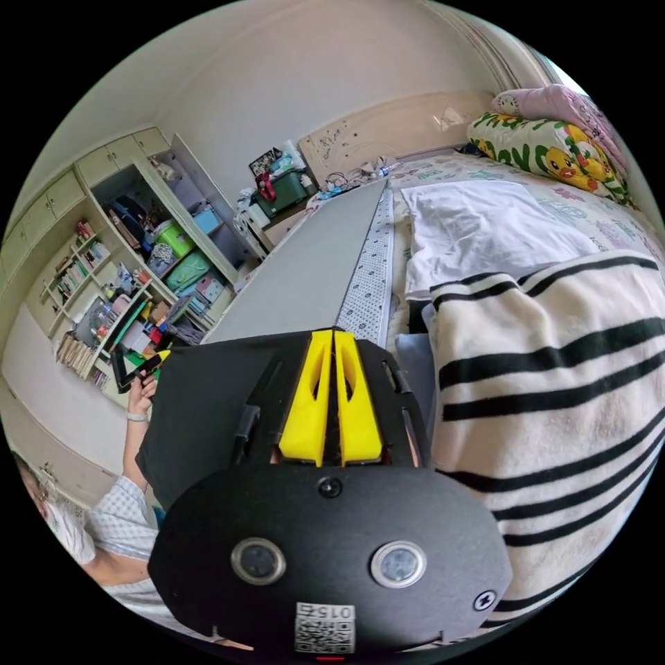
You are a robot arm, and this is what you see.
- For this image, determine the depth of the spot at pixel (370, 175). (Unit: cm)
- 122.1 centimetres
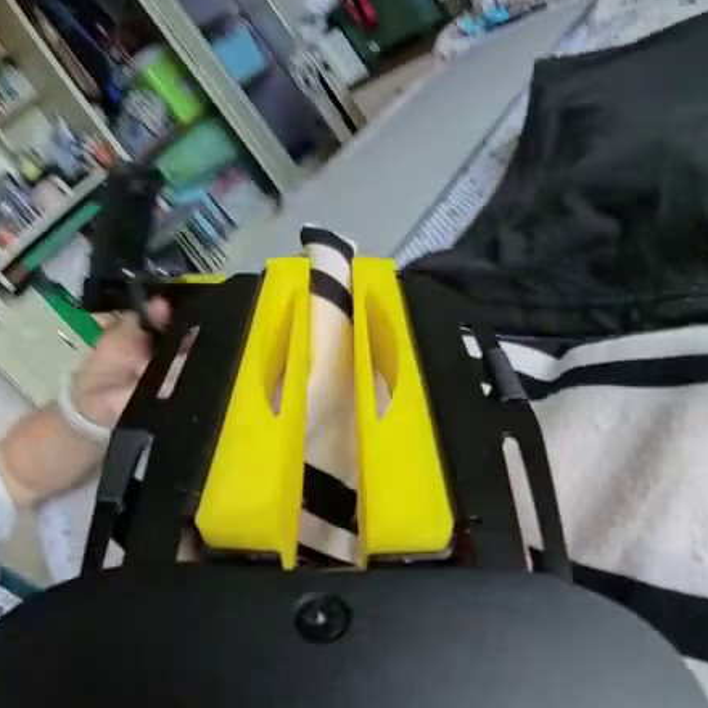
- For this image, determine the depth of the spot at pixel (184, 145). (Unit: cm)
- 249.3 centimetres
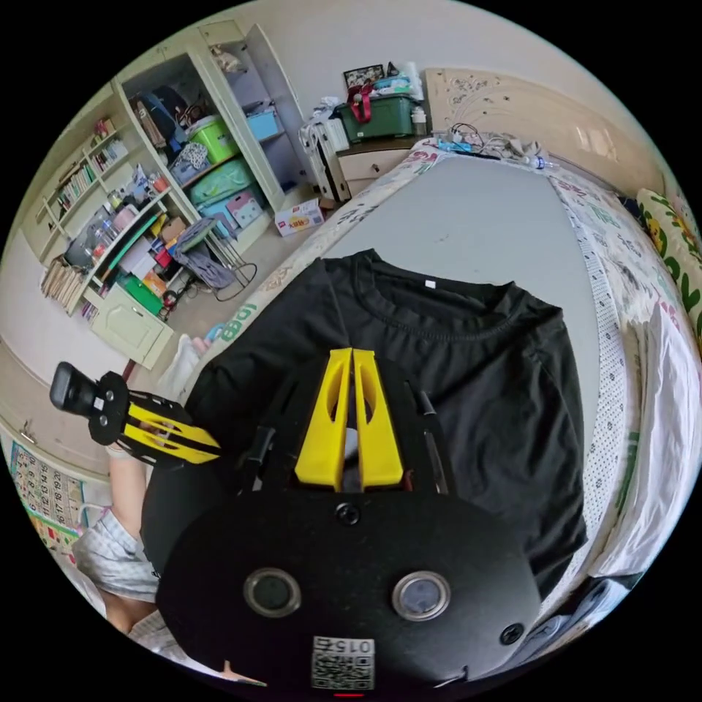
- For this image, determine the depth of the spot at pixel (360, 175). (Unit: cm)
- 118.6 centimetres
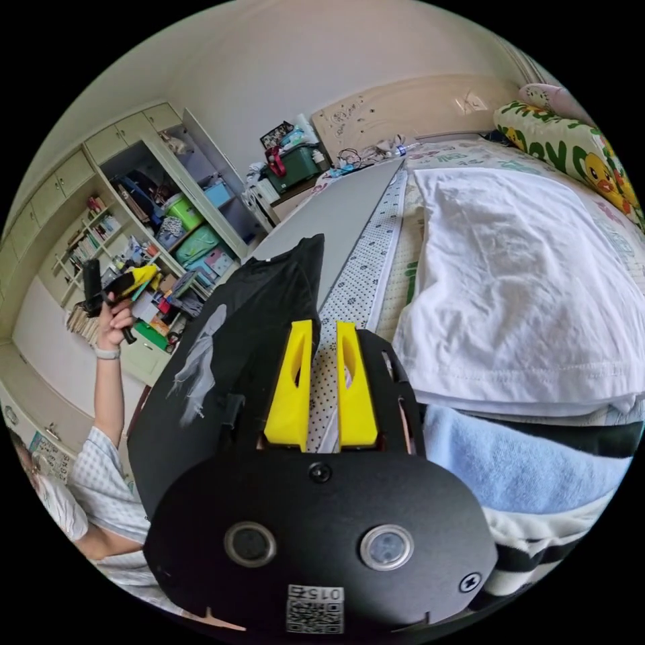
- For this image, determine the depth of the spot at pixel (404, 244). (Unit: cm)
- 28.0 centimetres
